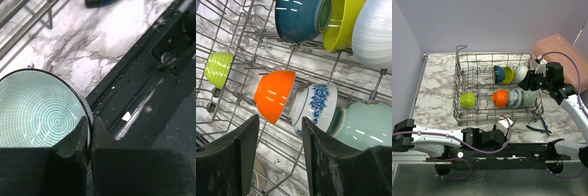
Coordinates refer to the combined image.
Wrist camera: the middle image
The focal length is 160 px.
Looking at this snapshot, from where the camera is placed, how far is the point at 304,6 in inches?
10.15

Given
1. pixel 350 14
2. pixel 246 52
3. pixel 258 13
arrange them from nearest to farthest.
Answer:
pixel 350 14
pixel 246 52
pixel 258 13

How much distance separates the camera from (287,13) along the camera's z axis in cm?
26.4

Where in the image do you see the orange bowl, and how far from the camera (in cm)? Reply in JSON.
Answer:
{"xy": [274, 94], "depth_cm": 28.1}

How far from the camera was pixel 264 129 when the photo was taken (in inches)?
16.99

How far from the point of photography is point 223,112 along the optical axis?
0.502 m

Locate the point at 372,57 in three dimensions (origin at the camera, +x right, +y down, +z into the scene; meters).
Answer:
(0.107, -0.055, 0.223)

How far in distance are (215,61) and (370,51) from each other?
337mm

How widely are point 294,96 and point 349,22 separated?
5.66 inches

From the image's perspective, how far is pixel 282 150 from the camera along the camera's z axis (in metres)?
0.403

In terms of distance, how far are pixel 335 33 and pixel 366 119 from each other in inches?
7.08

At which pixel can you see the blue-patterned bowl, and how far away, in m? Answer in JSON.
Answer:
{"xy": [315, 108], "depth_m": 0.245}

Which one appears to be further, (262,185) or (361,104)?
(262,185)

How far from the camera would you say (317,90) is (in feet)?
0.863

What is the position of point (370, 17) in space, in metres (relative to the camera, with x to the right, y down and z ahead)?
(0.094, -0.100, 0.200)

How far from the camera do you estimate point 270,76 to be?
301 millimetres

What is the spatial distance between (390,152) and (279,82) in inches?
10.26

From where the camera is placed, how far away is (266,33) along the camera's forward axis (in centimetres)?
43.1

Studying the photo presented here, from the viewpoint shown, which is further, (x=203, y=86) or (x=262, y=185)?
(x=203, y=86)
